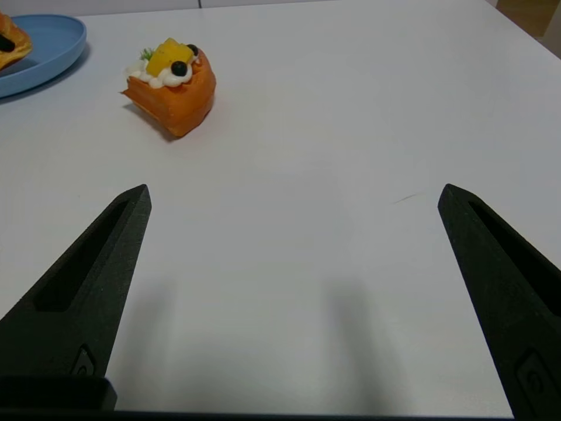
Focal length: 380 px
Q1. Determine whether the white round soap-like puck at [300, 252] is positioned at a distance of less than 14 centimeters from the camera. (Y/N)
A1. Not found.

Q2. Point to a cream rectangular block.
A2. Cream rectangular block not found.

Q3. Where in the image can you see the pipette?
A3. Not in the image.

